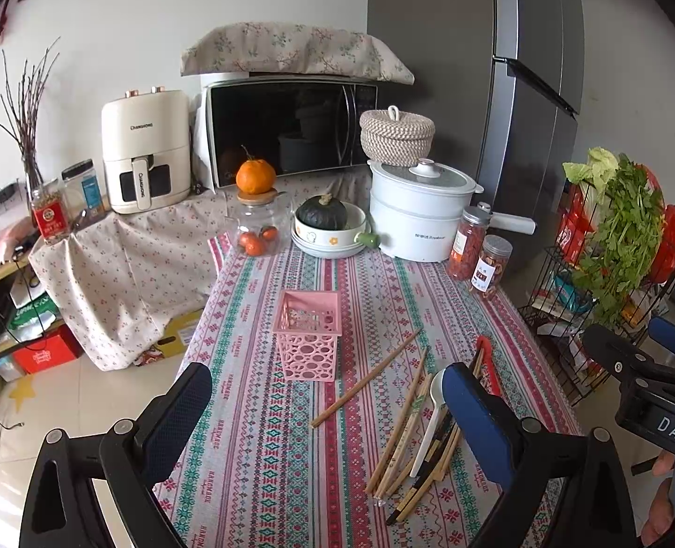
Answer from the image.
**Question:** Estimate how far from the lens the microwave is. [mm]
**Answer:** 639 millimeters.

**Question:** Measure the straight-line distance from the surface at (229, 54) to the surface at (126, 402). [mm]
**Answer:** 895 millimeters.

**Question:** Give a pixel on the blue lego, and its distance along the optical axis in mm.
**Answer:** No blue lego in view, so I can't say.

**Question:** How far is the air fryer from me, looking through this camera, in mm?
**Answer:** 506 millimeters.

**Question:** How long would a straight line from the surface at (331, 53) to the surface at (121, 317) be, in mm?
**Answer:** 849 millimeters.

